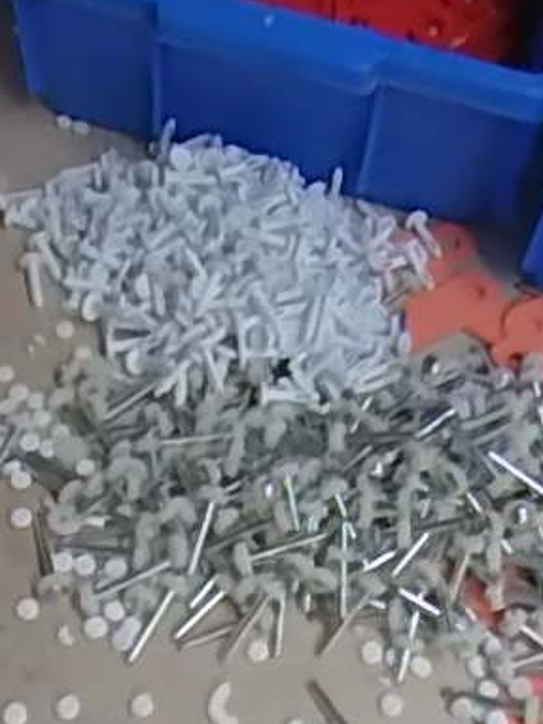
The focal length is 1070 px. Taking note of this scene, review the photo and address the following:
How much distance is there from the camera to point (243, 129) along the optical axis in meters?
0.48

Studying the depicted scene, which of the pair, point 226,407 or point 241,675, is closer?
point 241,675

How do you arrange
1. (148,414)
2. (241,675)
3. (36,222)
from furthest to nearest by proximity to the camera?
(36,222) → (148,414) → (241,675)

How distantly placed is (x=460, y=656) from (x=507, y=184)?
0.646 ft

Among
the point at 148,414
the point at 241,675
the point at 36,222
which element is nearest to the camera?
the point at 241,675

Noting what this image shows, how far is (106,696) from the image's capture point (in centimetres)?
36.4

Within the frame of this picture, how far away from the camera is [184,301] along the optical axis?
0.42 metres

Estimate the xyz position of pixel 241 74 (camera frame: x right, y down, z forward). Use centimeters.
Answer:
(-1.2, -11.8, 43.5)

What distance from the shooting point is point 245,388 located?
42.6 centimetres

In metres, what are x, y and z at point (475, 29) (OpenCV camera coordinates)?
(0.098, -0.160, 0.503)

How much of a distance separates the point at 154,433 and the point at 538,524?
14.5cm

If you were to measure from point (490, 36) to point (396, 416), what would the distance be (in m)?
0.21

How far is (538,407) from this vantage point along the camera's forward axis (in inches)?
16.27

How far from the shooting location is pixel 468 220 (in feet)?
1.58

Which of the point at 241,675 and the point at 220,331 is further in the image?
the point at 220,331

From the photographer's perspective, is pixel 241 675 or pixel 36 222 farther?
pixel 36 222

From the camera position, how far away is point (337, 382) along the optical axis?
1.380ft

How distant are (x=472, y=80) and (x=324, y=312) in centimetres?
10.8

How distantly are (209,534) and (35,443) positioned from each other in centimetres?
7.7

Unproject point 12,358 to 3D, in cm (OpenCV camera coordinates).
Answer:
(-10.4, -0.2, 43.3)

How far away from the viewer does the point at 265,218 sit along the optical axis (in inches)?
17.27

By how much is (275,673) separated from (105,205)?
205 mm

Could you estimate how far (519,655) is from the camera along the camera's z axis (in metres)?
0.38
